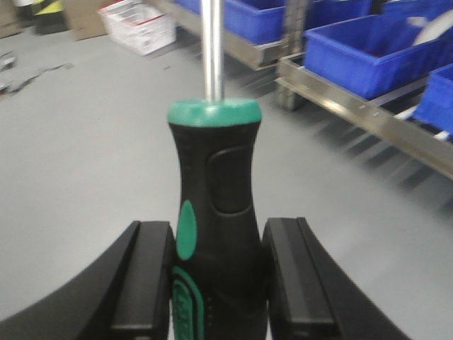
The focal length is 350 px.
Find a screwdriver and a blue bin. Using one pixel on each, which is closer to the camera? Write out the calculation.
Screwdriver: at (219, 269), depth ≈ 10.8 cm
Blue bin: at (365, 54), depth ≈ 123.0 cm
Compare the depths: 10.8 < 123.0
Closer to the camera: screwdriver
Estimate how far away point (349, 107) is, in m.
1.341
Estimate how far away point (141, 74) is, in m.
2.300
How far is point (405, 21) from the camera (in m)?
1.564
